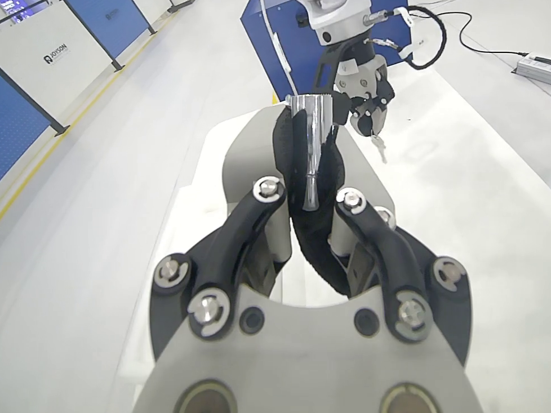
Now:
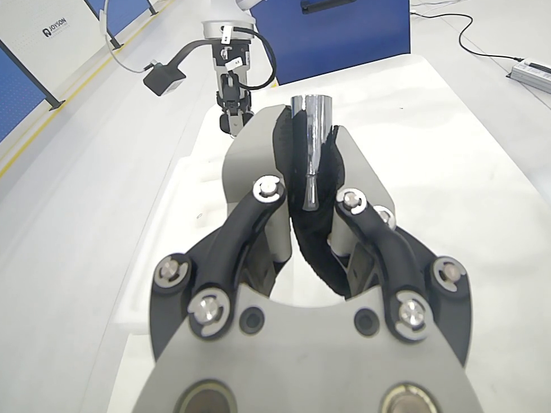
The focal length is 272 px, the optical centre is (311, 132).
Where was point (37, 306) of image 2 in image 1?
[50, 337]
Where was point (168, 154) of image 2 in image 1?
[173, 173]
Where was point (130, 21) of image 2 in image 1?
[130, 42]
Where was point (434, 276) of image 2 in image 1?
on the gripper
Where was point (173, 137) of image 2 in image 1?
[178, 156]
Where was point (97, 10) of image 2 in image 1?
[96, 34]
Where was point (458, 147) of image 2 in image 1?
[473, 159]
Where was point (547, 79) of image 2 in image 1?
out of view
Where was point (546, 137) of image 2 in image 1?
out of view
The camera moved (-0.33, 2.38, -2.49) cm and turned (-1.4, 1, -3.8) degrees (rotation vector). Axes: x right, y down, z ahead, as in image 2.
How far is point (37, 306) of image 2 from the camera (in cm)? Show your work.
In image 1: (50, 337)
Lens distortion: too large to triangulate
Estimated depth ≈ 109.2 cm
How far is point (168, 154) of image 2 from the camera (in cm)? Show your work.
In image 1: (173, 173)
Lens distortion: small
Without the rotation = (173, 173) rotated by (1.4, -1, 3.8) degrees = (165, 157)
Parallax in x = 165 - 168 = -3 px, too small to triangulate
Estimated depth ≈ 166.8 cm
